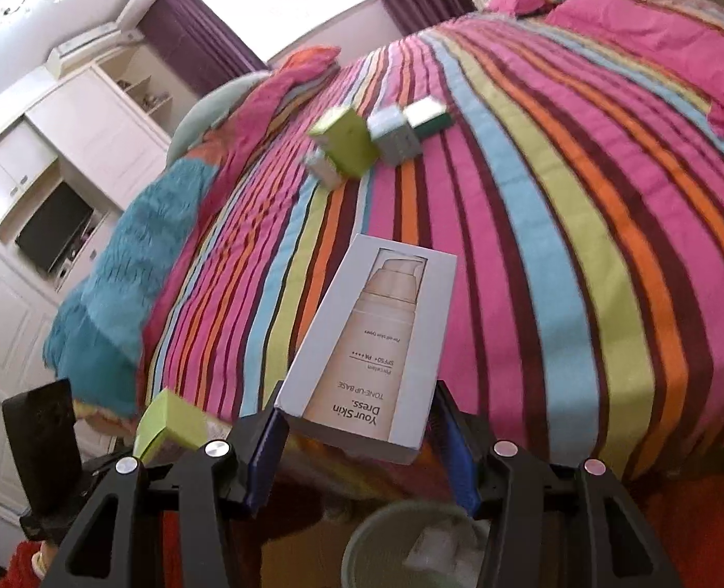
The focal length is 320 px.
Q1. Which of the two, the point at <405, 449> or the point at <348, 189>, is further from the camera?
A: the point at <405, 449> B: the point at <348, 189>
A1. B

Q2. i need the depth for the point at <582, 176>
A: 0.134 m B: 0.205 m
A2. B

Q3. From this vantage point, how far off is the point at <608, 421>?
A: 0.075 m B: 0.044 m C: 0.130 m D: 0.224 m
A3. C

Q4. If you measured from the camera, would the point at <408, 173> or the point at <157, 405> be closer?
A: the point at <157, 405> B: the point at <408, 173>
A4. A

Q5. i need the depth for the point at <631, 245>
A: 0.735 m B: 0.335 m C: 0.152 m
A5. C

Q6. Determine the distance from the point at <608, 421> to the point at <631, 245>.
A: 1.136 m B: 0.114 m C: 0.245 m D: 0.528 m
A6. B

